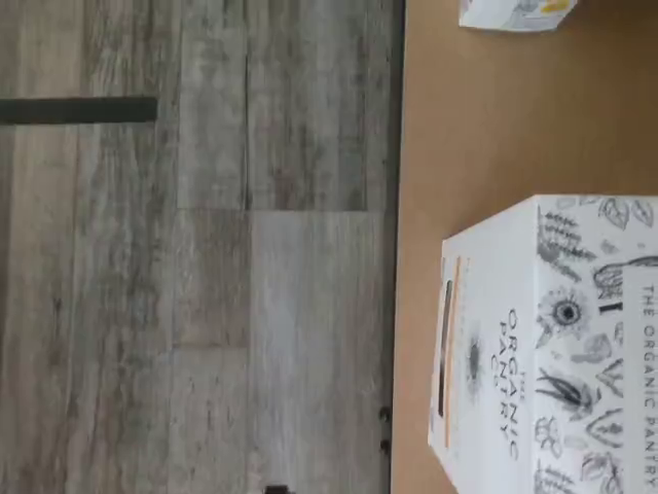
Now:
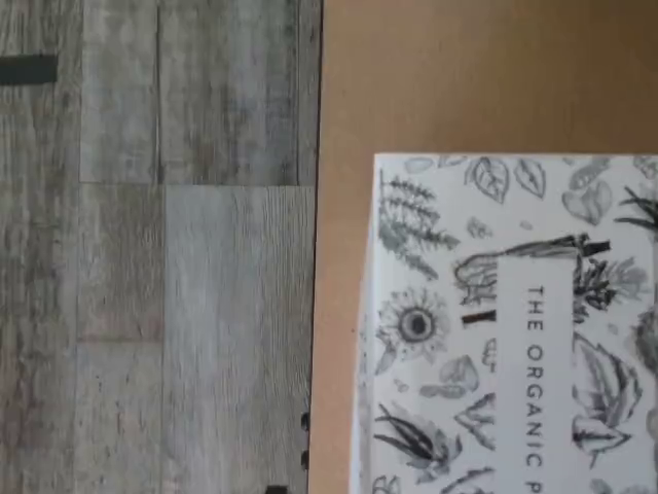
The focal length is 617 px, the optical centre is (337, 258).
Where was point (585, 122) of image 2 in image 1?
[622, 162]
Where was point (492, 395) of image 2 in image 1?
[621, 360]
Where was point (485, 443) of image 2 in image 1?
[617, 392]
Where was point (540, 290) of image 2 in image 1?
[651, 288]
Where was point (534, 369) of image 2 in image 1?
[648, 342]
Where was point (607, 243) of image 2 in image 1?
out of view
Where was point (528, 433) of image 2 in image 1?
[646, 385]
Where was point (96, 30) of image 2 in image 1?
[191, 77]
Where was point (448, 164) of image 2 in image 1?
[586, 202]
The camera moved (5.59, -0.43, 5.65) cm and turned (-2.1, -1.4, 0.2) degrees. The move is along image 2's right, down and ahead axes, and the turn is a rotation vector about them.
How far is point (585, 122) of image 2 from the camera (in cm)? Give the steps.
Same point in image 1: (622, 162)
Lens distortion: small
Corrected for the turn = (622, 162) rotated by (2.1, 1.4, -0.2) degrees = (642, 136)
Parallax in x = 642 − 585 = 57 px
Pixels from centre = 642 − 337 = 305 px
Depth = (focal length × move right − pixels from centre × move ahead) ÷ parallax = (617 × 5.59 − 305 × 5.65) ÷ 57 = (3449.03 − 1723.25) ÷ 57 = 1725.78 ÷ 57 = 30.3 cm
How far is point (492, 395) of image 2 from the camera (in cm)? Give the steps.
Same point in image 1: (621, 360)
Lens distortion: small
Corrected for the turn = (621, 360) rotated by (2.1, 1.4, -0.2) degrees = (638, 337)
Parallax in x = 638 − 492 = 146 px
Pixels from centre = 638 − 337 = 301 px
Depth = (focal length × move right − pixels from centre × move ahead) ÷ parallax = (617 × 5.59 − 301 × 5.65) ÷ 146 = (3449.03 − 1700.65) ÷ 146 = 1748.38 ÷ 146 = 12.0 cm
